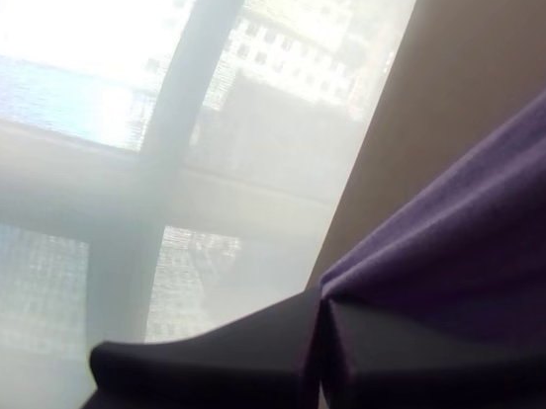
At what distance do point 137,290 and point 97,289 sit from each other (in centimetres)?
6.2

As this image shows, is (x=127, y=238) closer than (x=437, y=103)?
No

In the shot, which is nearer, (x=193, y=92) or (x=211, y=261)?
(x=193, y=92)

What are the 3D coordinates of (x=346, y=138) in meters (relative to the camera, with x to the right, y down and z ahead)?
(0.106, -0.096, 0.484)

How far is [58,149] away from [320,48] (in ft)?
1.201

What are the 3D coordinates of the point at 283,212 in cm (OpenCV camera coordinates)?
(1.5, 1.2, 49.1)

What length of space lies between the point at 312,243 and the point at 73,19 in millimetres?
461

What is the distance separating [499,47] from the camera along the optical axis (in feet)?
0.650

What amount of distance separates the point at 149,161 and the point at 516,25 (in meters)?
0.412

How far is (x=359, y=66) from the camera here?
1.479 feet

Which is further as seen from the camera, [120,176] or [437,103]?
[120,176]

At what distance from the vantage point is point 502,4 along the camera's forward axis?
0.195m

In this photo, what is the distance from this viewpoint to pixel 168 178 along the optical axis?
423 mm

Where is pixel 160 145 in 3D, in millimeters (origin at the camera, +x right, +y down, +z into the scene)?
(-141, -72, 407)

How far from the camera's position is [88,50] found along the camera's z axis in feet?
1.100

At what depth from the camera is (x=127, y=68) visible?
0.361m

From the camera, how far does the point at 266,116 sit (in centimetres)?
44.0

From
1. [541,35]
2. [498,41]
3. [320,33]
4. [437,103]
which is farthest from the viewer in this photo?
[320,33]

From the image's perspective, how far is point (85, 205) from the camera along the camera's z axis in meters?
0.394

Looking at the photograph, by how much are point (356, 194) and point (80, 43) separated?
36.3cm

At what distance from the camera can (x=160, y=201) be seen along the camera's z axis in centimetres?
42.8

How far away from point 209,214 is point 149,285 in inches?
5.33

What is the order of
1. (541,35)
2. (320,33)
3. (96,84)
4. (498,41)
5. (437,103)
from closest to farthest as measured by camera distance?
(541,35) < (498,41) < (437,103) < (96,84) < (320,33)
